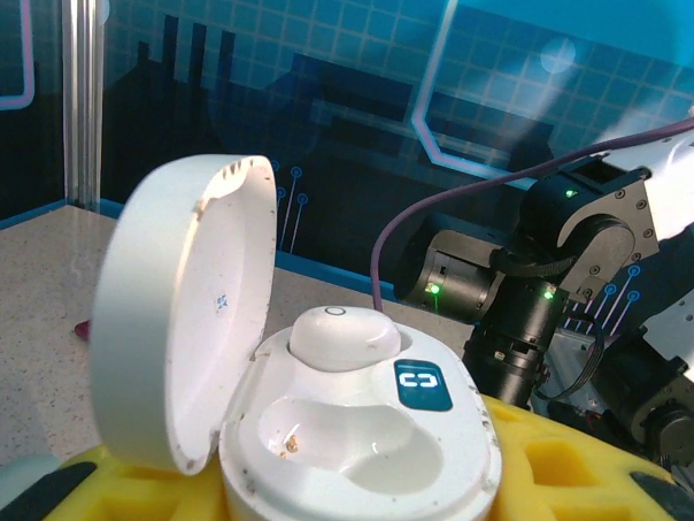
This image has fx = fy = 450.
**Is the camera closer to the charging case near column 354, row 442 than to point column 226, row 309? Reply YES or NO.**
YES

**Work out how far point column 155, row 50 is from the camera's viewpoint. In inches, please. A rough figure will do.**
The camera sees point column 155, row 50 at a depth of 26 in.

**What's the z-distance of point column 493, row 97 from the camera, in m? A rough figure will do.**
In camera coordinates, point column 493, row 97 has a depth of 0.61 m.

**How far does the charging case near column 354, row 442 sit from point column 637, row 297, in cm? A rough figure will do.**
The distance from point column 637, row 297 to the charging case near column 354, row 442 is 76 cm.

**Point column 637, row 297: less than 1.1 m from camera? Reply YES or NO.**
YES

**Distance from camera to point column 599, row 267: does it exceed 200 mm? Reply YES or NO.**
YES

